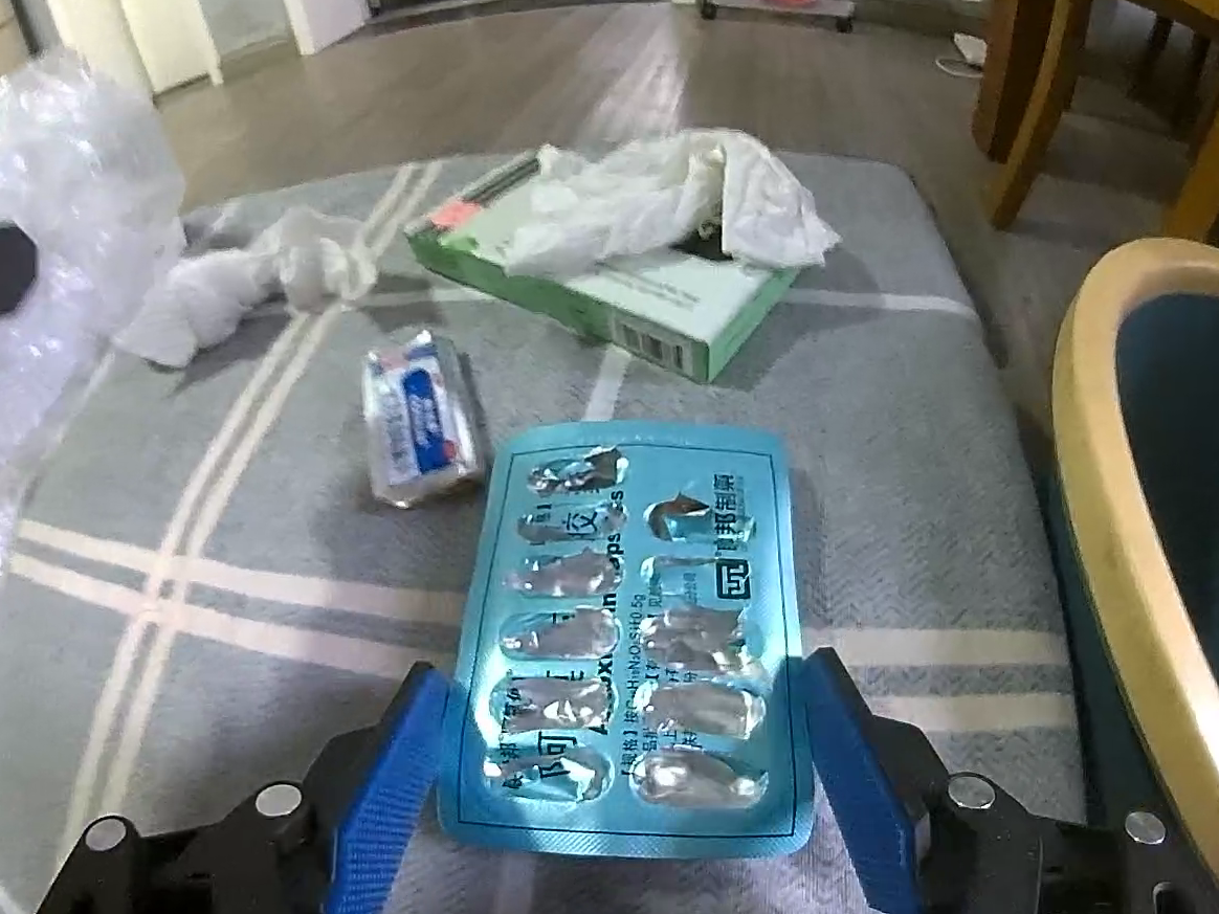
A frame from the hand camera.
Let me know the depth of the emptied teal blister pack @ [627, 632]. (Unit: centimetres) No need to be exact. Around 12cm.
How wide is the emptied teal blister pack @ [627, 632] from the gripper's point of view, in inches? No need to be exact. Looks like 3in.
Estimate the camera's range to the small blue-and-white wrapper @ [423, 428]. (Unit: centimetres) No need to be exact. Its depth is about 17cm.
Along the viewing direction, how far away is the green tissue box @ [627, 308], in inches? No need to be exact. It's roughly 7in from the lens.
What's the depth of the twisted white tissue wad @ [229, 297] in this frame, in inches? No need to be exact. Maybe 8in.
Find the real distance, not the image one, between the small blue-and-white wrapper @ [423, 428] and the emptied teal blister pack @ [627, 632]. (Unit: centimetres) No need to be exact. Roughly 8cm.
